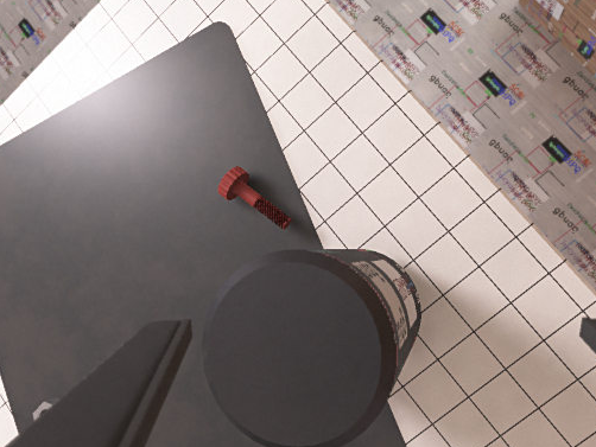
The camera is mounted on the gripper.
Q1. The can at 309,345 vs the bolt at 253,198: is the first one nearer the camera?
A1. yes

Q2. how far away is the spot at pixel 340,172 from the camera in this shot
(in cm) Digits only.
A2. 29.4

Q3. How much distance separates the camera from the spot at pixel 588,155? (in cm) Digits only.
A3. 90.5

